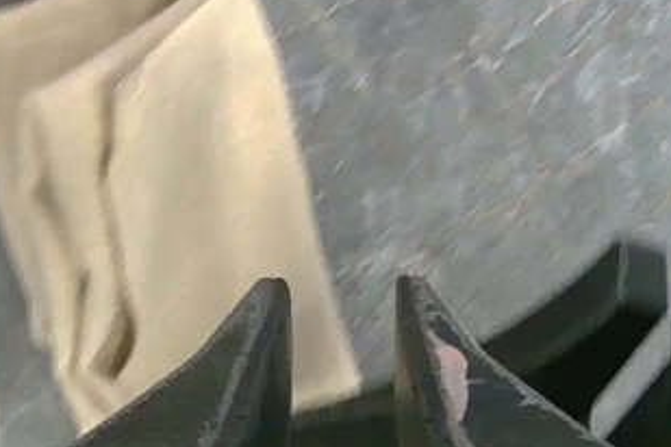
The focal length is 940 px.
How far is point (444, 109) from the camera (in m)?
0.33
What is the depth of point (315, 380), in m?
0.28
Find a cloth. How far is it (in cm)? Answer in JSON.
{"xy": [116, 85], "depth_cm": 21.6}
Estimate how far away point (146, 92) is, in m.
0.22
